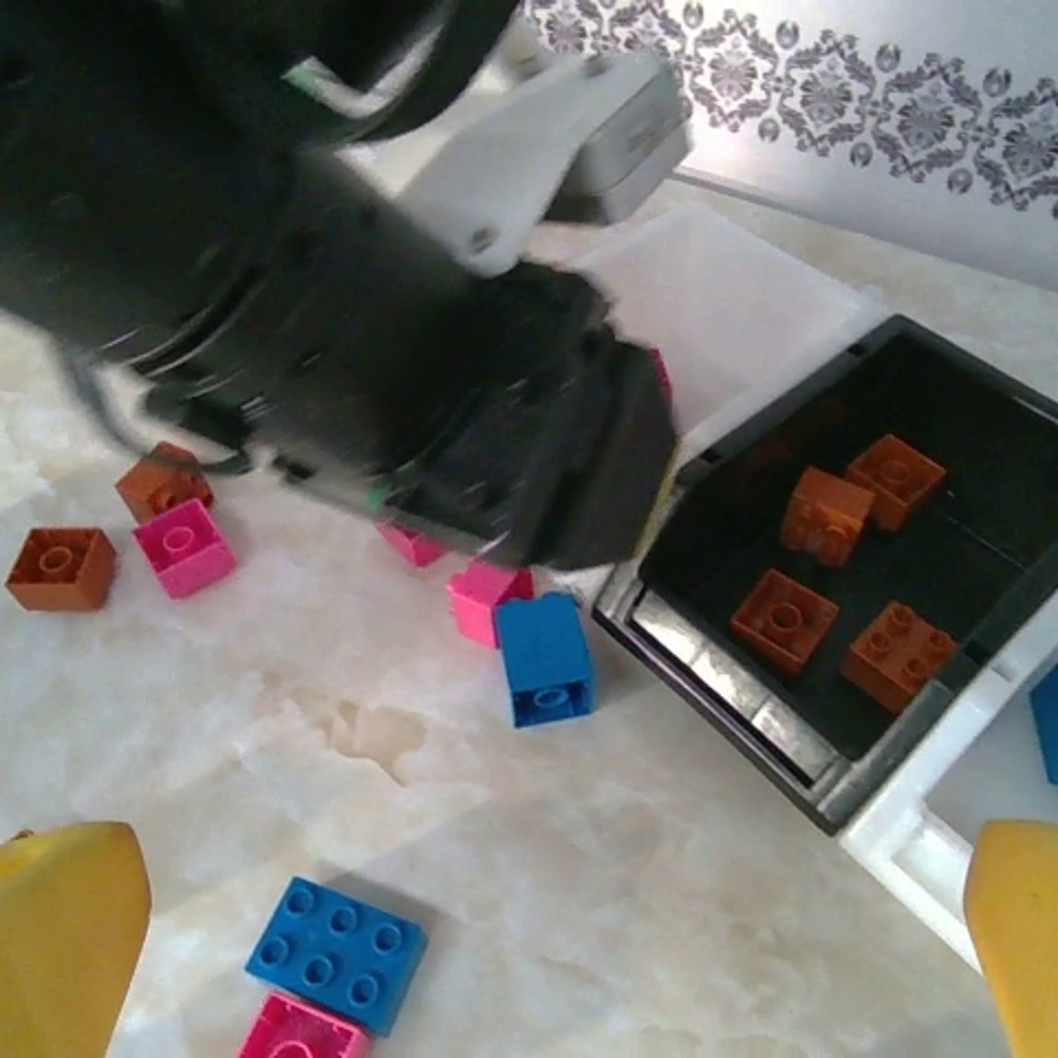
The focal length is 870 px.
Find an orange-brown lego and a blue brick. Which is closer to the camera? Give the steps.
Orange-brown lego: pixel (898, 651), depth ~ 33.5 cm
Blue brick: pixel (329, 948), depth ~ 27.5 cm
Comparison: 27.5 < 33.5
Closer: blue brick
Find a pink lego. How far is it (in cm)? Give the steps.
Pixel: (188, 552)
Endpoints: (165, 511), (205, 585)
Span in pixels = sqrt((205 - 165)**2 + (585 - 511)**2) = 84 px
True span ~ 3.8 cm
Distance = focal length * true span / span in pixels = 870 * 3.8 / 84 = 39.4 cm
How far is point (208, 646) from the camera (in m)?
0.367
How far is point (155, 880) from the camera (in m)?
0.308
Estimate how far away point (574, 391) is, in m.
0.181
